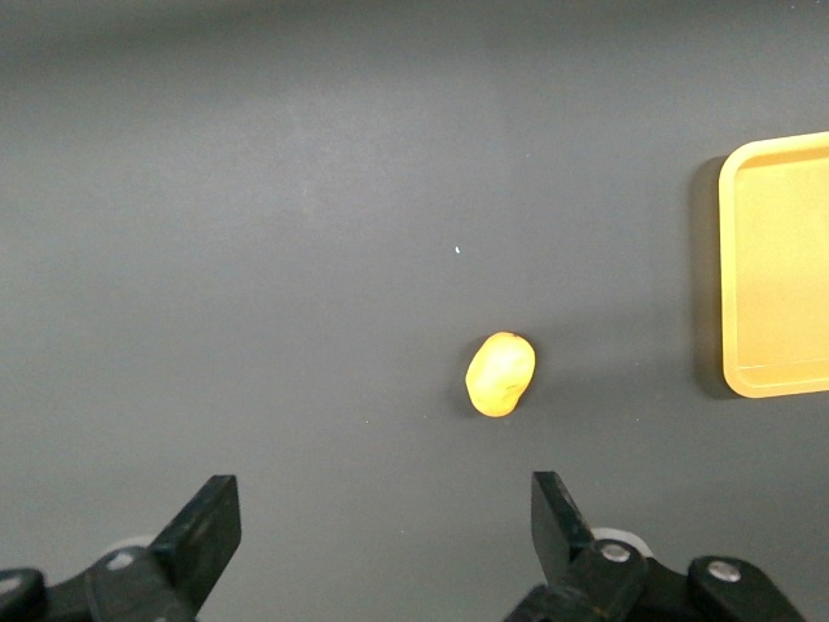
Any idea how wide the potato @ (501, 368) is? Answer in a sentence.
=> The potato @ (501, 368) is roughly 0.063 m across.
I'm curious how long the potato @ (501, 368) is. Answer in a sentence.
=> Measured end to end, the potato @ (501, 368) is approximately 0.088 m.
Find the distance between the tray @ (772, 180) and the camera. Answer in a sentence.
=> The z-distance from the camera to the tray @ (772, 180) is 0.510 m.
dist the potato @ (501, 368) to the tray @ (772, 180)? Answer in a sentence.
=> The vector from the potato @ (501, 368) to the tray @ (772, 180) has a length of 0.339 m.
